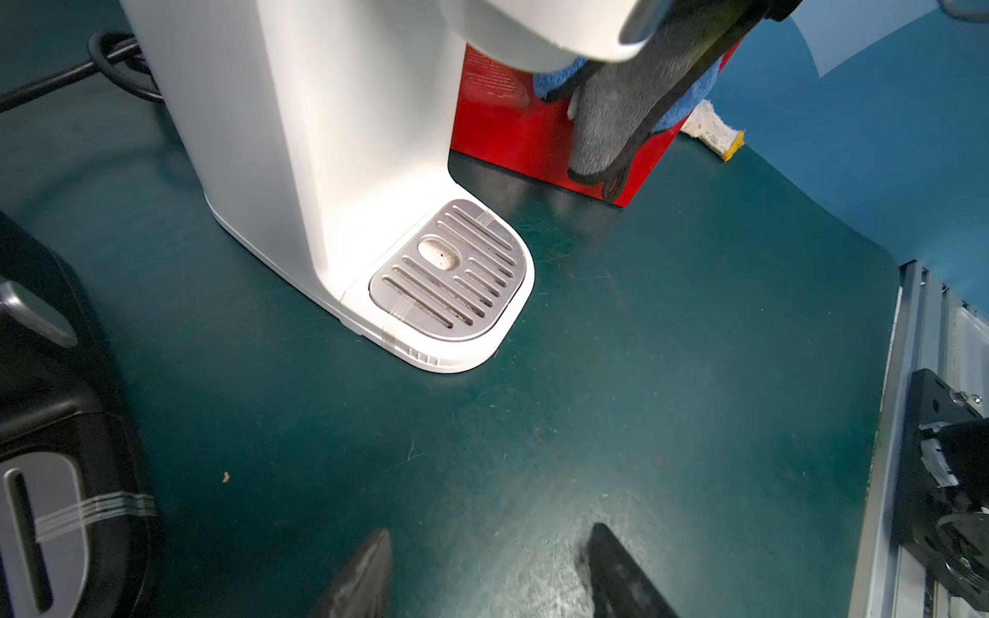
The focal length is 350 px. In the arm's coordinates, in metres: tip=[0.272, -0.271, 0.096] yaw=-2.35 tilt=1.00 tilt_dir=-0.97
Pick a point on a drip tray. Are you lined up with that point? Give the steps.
Drip tray: pixel (448, 284)
Spot straight below the gripper: (442, 515)
Offset right in the picture ≈ -0.006 m
Offset up in the picture ≈ 0.108 m
Picture right, in the arm's axes = (cos(yaw), sin(yaw)) = (cos(-2.35), sin(-2.35)) = (-0.703, -0.711)
Picture up, in the arm's axes = (-sin(yaw), cos(yaw)) = (0.711, -0.703)
Move = offset right × picture right + offset up × picture up = -0.006 × (-0.703, -0.711) + 0.108 × (0.711, -0.703) = (0.081, -0.072) m
Target = tip + move = (0.272, -0.271) + (0.081, -0.072) = (0.353, -0.343) m
Distance to move = √(0.081² + (-0.072)²) = 0.108 m
Lined up (within 0.02 m)? 0.108 ≥ 0.02, so no
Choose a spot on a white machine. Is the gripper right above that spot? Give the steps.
White machine: pixel (310, 91)
Spot straight below the gripper: (442, 515)
Offset right in the picture ≈ -0.066 m
Offset up in the picture ≈ 0.111 m
Picture right, in the arm's axes = (cos(yaw), sin(yaw)) = (cos(-2.35), sin(-2.35)) = (-0.703, -0.711)
Picture up, in the arm's axes = (-sin(yaw), cos(yaw)) = (0.711, -0.703)
Move = offset right × picture right + offset up × picture up = -0.066 × (-0.703, -0.711) + 0.111 × (0.711, -0.703) = (0.125, -0.031) m
Target = tip + move = (0.272, -0.271) + (0.125, -0.031) = (0.397, -0.302) m
Distance to move = √(0.125² + (-0.031)²) = 0.129 m
Lined up (within 0.02 m)? 0.129 ≥ 0.02, so no
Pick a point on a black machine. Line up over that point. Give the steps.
Black machine: pixel (87, 434)
Spot straight below the gripper: (442, 515)
Offset right in the picture ≈ -0.139 m
Offset up in the picture ≈ 0.026 m
Picture right, in the arm's axes = (cos(yaw), sin(yaw)) = (cos(-2.35), sin(-2.35)) = (-0.703, -0.711)
Picture up, in the arm's axes = (-sin(yaw), cos(yaw)) = (0.711, -0.703)
Move = offset right × picture right + offset up × picture up = -0.139 × (-0.703, -0.711) + 0.026 × (0.711, -0.703) = (0.116, 0.081) m
Target = tip + move = (0.272, -0.271) + (0.116, 0.081) = (0.388, -0.190) m
Distance to move = √(0.116² + 0.081²) = 0.141 m
Lined up already (within 0.02 m)? 0.141 ≥ 0.02, so no
